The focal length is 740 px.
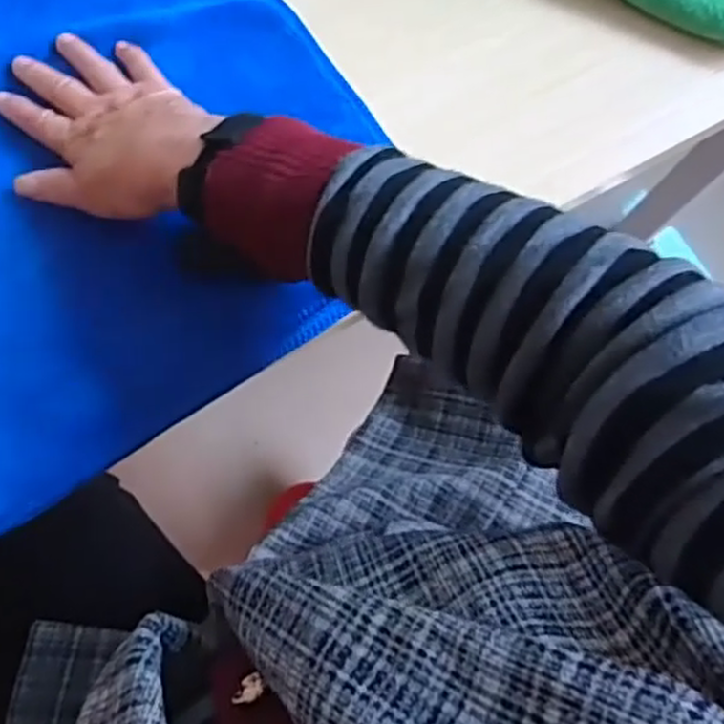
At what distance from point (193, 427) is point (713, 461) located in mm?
1040

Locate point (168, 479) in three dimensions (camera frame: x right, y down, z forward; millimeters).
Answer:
(-308, 174, 1182)

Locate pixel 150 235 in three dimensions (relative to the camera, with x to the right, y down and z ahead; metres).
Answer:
(-0.126, -0.076, 0.419)

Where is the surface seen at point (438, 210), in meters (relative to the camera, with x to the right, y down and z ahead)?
(0.030, -0.062, 0.291)

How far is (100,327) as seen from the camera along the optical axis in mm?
414

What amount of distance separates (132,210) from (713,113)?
0.360 meters

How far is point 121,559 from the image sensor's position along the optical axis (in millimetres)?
673

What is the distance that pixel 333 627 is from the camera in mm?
235

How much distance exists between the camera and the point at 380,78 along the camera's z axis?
1.571 feet

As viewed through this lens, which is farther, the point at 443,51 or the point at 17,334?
the point at 443,51

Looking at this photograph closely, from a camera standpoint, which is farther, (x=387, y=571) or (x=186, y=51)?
(x=186, y=51)

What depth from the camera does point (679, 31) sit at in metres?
0.478

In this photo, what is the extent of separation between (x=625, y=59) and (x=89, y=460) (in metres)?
0.416

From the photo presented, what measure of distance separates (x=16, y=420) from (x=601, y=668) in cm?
32.3

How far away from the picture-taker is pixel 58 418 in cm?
40.7

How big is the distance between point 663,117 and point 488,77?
11.2 cm

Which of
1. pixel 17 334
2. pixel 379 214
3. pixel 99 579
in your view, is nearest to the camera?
pixel 379 214

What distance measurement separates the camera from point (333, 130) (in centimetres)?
44.4

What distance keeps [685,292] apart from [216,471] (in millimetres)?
1024

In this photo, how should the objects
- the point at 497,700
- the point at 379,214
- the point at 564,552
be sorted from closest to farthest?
the point at 497,700 → the point at 564,552 → the point at 379,214

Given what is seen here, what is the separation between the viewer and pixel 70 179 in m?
0.398

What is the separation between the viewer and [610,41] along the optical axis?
1.566ft
